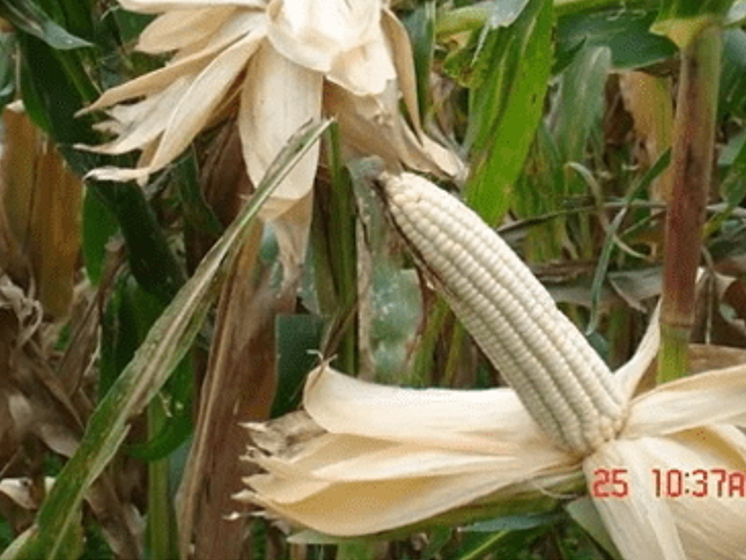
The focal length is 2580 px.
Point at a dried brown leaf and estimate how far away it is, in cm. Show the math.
Pixel: (41, 207)
Edge pixels: (17, 105), (66, 311)
Size in the image = sqrt((66 - 17)^2 + (311 - 105)^2) = 212 px
Actual size: about 15.2 cm
Depth = focal length * actual size / size in the image = 2580 * 15.2 / 212 = 185.0 cm
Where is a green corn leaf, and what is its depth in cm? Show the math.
Pixel: (148, 370)
Edge pixels: (25, 558), (307, 125)
Size in the image = sqrt((307 - 25)^2 + (558 - 125)^2) = 517 px
Actual size: about 30.3 cm
Depth = focal length * actual size / size in the image = 2580 * 30.3 / 517 = 151.2 cm
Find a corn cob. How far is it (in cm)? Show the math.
Pixel: (509, 315)
Edge pixels: (397, 176), (608, 438)
Size in the image = sqrt((608 - 397)^2 + (438 - 176)^2) = 336 px
Actual size: about 19.9 cm
Depth = focal length * actual size / size in the image = 2580 * 19.9 / 336 = 152.8 cm
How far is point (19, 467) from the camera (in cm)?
194.9
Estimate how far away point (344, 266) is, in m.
1.693
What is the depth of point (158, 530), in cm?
182.5
